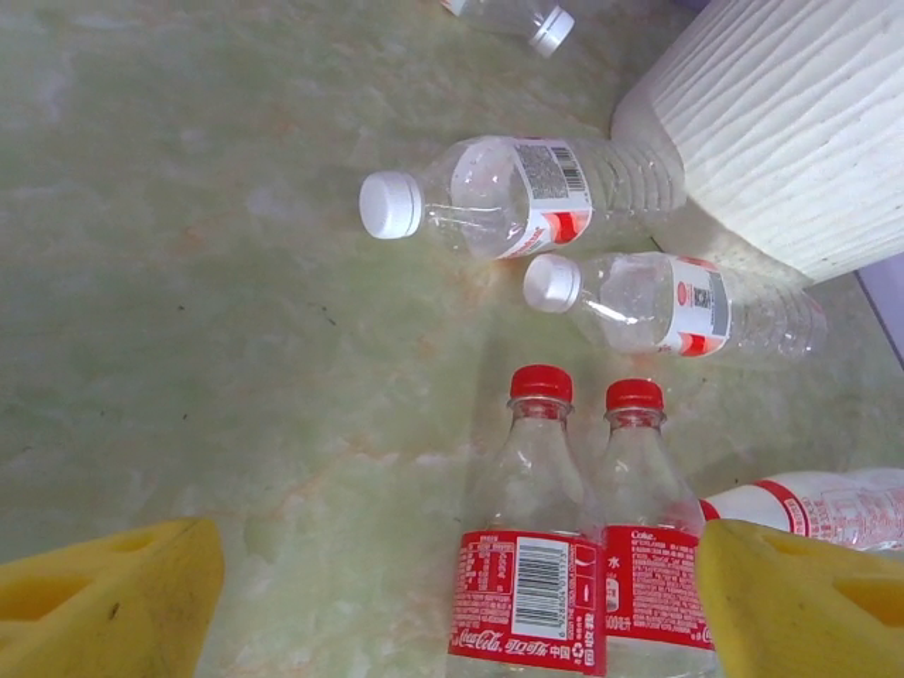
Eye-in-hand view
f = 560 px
To aim straight at the Coca-Cola bottle seen at 657,632, how far up or down in the gripper's frame should the gripper travel?
down 14.0 centimeters
Would you say the white-capped bottle seen at 500,197 is less than 30 centimeters from the gripper's fingertips?
yes
How far off are the gripper fingertips from the small bottle seen at 651,302?
25.3 centimeters
In the wrist camera image, what side-to-side and up-down translation aligns the tool tip with the ribbed cream-white round bin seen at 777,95?
right 19.1 centimeters, then up 3.9 centimeters
right shift needed to reach the Coca-Cola bottle seen at 657,632?
yes
Along the approach direction, how far must the gripper still advance to reach the Coca-Cola bottle seen at 657,632?
7.0 centimeters
Going 14 centimeters along the direction the fingers point: short of the ribbed cream-white round bin still?
yes
